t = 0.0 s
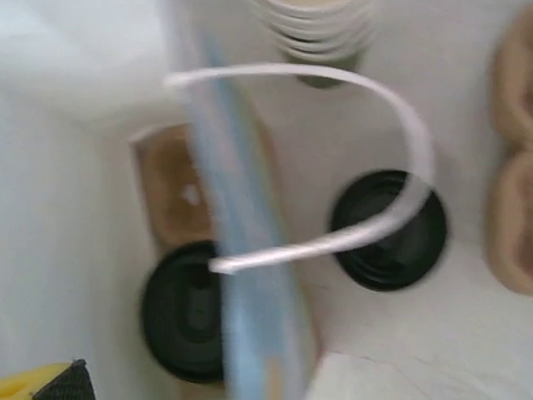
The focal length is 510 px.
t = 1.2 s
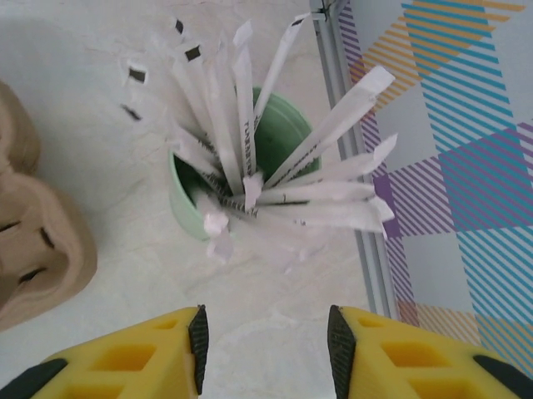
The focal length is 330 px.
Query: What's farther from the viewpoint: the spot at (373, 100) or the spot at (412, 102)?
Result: the spot at (412, 102)
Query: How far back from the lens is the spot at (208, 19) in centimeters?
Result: 39.8 centimetres
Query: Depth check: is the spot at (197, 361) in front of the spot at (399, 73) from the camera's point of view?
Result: yes
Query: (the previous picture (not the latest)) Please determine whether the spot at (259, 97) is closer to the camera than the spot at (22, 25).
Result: no
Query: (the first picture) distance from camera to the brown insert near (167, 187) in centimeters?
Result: 43.3 centimetres
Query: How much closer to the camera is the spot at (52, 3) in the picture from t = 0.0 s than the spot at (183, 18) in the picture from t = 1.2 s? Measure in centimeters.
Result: 17.1 centimetres
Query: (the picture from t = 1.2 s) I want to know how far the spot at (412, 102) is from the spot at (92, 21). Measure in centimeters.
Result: 37.9 centimetres
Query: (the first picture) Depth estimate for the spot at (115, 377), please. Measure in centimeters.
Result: 32.4 centimetres
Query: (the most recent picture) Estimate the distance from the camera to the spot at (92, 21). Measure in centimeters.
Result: 36.1 centimetres
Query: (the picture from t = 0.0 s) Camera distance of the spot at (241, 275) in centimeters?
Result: 19.2 centimetres
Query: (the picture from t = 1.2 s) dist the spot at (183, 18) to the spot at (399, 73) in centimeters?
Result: 27.2 centimetres
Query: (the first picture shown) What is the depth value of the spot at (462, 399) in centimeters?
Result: 40.6 centimetres
